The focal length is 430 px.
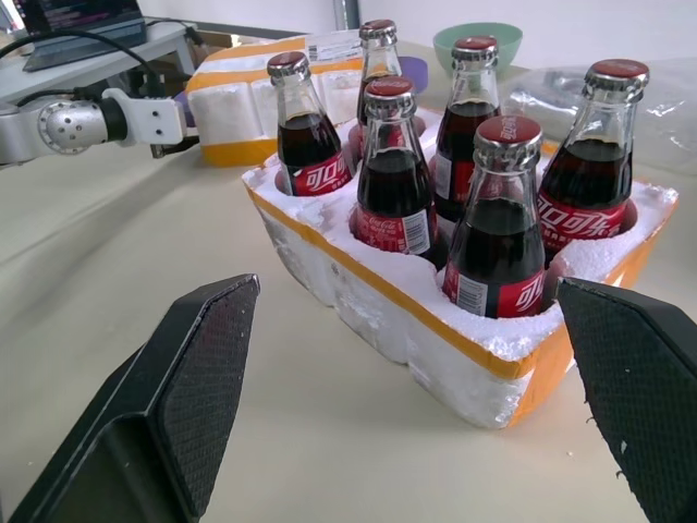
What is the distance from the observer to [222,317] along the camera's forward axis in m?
0.079

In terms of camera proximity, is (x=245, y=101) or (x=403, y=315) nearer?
(x=403, y=315)

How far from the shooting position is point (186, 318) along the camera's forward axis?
7.1 cm

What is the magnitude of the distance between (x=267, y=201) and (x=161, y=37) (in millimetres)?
1181

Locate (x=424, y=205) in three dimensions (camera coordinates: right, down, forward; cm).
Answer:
(4.6, -3.2, 24.9)

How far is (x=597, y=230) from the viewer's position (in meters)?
0.234

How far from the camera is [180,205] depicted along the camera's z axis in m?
0.499

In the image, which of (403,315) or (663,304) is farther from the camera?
(403,315)

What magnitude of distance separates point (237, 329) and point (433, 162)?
257 millimetres

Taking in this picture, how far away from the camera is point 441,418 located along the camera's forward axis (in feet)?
0.903

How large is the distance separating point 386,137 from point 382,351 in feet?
0.499

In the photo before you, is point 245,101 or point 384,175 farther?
point 245,101

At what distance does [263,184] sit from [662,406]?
295 millimetres

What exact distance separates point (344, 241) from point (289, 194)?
0.258 feet

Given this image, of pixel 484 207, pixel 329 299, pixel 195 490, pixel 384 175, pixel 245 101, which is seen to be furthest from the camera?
pixel 245 101

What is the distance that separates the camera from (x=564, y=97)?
470 millimetres

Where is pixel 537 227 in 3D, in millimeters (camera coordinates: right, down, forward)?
(87, -15, 192)

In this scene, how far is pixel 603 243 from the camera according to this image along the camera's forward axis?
0.752ft

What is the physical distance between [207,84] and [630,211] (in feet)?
1.439

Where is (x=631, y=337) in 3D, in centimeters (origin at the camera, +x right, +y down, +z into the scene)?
(5.0, 1.4, 7.4)

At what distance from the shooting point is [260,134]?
19.98 inches

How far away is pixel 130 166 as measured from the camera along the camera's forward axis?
58.5cm

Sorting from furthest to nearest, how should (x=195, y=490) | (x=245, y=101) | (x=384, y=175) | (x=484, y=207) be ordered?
(x=245, y=101) > (x=384, y=175) > (x=484, y=207) > (x=195, y=490)
